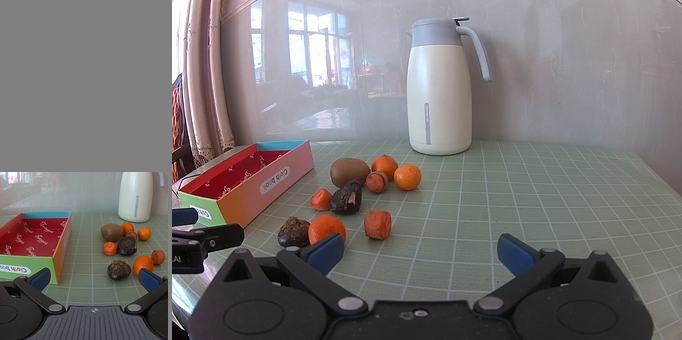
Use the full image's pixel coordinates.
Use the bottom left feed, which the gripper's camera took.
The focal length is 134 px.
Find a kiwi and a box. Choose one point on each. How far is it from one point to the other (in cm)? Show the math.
Kiwi: at (111, 232), depth ≈ 33.3 cm
Box: at (14, 258), depth ≈ 18.0 cm
Offset in the image plane ≈ 17.3 cm
Depth offset = 33.3 − 18.0 = 15.3 cm
Distance = √(offset in the image plane² + depth offset²) = √(17.3² + 15.3²) = 23.1 cm
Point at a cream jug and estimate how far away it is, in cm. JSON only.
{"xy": [136, 188], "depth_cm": 43.5}
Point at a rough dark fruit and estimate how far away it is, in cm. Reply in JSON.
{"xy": [119, 270], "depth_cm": 22.1}
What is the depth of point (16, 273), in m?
0.196
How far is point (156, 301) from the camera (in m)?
0.065
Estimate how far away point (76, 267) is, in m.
0.260
